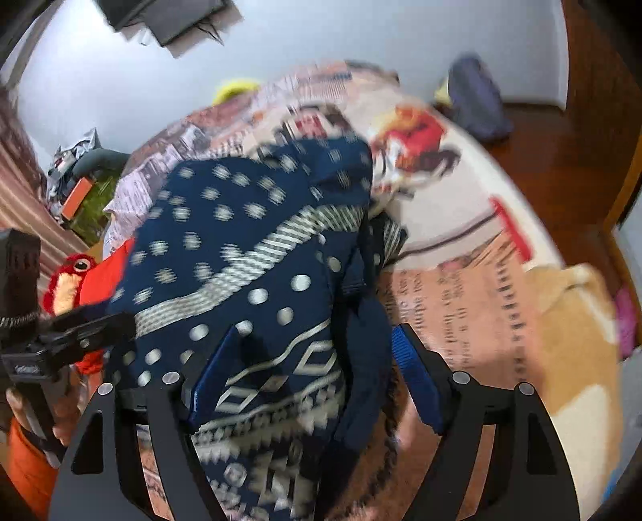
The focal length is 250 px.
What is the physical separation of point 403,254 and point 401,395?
11.4cm

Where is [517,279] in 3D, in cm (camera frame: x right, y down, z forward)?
(15.2, 1.0, 13.8)

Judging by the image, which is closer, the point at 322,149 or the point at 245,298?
the point at 245,298

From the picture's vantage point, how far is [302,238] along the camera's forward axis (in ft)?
0.46

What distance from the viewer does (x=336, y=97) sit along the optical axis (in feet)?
1.17

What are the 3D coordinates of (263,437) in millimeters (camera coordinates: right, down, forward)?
(-25, 86, 100)

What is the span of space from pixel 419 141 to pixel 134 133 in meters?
1.69

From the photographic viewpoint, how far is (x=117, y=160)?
3.755ft

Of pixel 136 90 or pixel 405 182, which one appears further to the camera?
pixel 136 90

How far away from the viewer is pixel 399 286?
18.1 centimetres

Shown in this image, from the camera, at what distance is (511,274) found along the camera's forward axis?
0.14m

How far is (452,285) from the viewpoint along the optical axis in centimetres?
16.7

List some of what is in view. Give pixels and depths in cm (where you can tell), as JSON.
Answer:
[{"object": "red plush toy", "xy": [68, 280]}, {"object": "dark bag", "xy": [477, 96], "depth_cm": 75.4}]

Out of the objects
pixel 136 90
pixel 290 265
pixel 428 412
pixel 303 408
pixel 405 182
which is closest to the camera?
pixel 428 412

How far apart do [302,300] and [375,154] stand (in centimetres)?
26.5

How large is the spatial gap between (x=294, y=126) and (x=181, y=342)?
0.35m

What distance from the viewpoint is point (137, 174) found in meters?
0.46

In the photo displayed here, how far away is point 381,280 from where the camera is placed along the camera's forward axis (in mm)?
190
